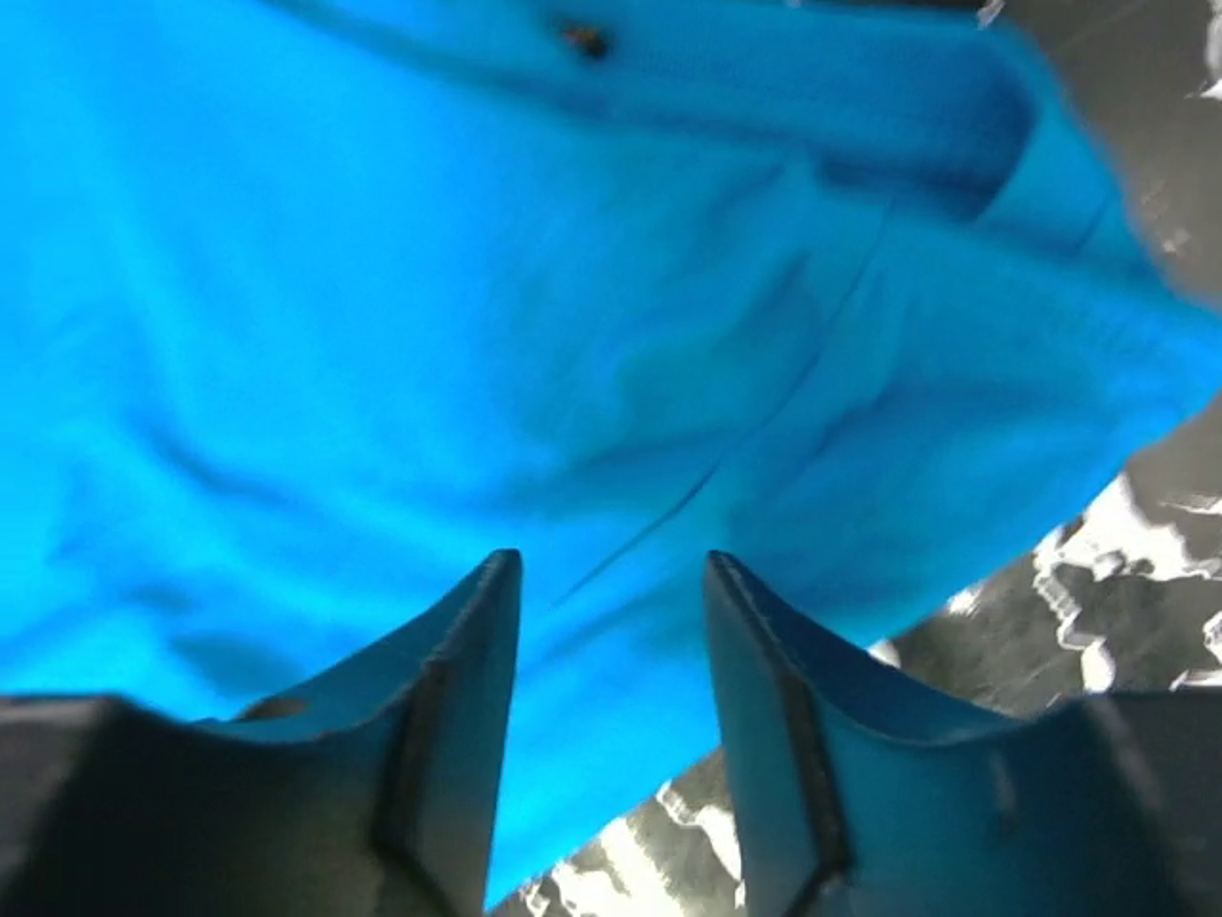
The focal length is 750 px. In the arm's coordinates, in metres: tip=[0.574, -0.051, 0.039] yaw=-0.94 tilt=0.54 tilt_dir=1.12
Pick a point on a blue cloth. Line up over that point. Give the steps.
Blue cloth: at (388, 291)
Where the gripper would land: (639, 512)
Gap right in the picture ≈ -0.058 m
Gap up in the picture ≈ 0.047 m
Picture right, in the arm's axes = (cos(yaw), sin(yaw)) = (cos(-0.94), sin(-0.94)) = (0.590, -0.808)
Picture up, in the arm's axes = (-sin(yaw), cos(yaw)) = (0.808, 0.590)
Move = gap right · picture right + gap up · picture up = -0.058 · (0.590, -0.808) + 0.047 · (0.808, 0.590) = (0.004, 0.075) m
Goal = tip + move = (0.574, -0.051) + (0.004, 0.075) = (0.578, 0.024) m
Length of the move = √(0.004² + 0.075²) = 0.075 m
Already lined up (within 0.02 m)? 0.075 ≥ 0.02, so no
